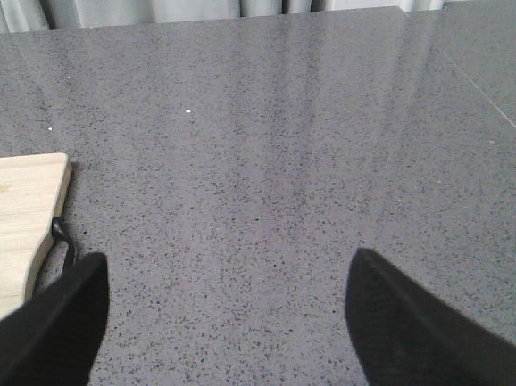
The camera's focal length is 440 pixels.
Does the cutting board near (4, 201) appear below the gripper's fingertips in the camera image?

no

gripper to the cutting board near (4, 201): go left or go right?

left

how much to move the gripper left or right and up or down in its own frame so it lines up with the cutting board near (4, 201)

left: 19.6 cm and down: 9.4 cm

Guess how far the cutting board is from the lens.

approx. 38.1 cm

